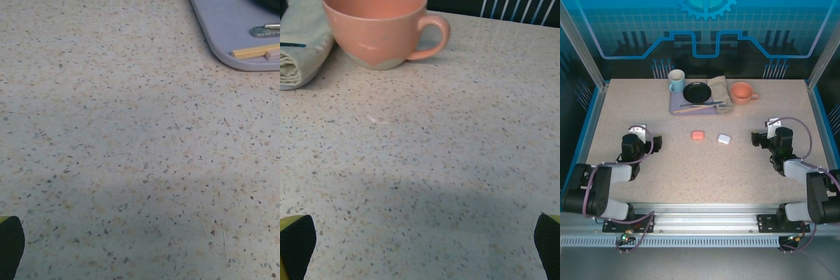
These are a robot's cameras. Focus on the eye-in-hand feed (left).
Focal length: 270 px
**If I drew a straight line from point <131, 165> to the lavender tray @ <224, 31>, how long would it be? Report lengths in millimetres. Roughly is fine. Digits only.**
182

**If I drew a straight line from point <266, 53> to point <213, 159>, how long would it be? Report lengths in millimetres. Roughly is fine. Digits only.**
134

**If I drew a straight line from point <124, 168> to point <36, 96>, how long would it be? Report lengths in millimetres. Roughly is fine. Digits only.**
100

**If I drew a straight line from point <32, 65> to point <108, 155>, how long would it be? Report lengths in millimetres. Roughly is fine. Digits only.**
121

